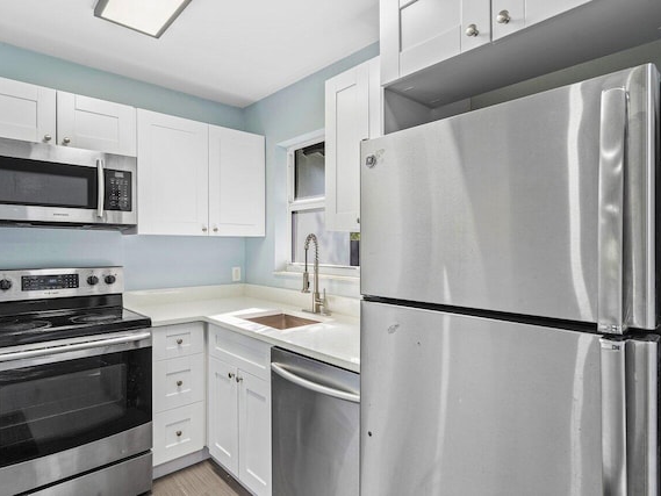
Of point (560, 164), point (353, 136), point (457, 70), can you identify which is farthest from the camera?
point (353, 136)

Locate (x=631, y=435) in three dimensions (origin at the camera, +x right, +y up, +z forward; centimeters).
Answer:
(54, -34, 71)

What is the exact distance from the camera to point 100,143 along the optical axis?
7.34 feet

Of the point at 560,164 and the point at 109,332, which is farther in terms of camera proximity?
the point at 109,332

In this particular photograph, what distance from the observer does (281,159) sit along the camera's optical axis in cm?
293

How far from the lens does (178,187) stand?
2.54 m

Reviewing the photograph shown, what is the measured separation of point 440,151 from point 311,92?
180 cm

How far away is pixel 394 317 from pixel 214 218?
6.27 feet

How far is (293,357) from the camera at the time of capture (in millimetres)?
1681

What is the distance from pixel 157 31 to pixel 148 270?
1.48 m

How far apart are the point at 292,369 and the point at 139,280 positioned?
1.53 metres

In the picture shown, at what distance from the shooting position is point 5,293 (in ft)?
6.90

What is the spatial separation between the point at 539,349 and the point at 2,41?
294 centimetres

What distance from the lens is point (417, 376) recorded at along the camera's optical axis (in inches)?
41.3

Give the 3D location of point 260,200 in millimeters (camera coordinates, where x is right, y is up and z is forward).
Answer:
(-520, 356, 2961)

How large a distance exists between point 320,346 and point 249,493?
1.08m

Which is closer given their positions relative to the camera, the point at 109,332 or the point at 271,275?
the point at 109,332

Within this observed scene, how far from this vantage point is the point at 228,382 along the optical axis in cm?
216

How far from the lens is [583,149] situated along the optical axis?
2.50 feet

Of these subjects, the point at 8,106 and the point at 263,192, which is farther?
the point at 263,192

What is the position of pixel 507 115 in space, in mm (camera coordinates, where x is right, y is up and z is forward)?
(393, 295, 881)

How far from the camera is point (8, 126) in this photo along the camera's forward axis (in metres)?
1.98

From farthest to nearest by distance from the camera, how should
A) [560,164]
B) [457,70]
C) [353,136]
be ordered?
[353,136] > [457,70] > [560,164]
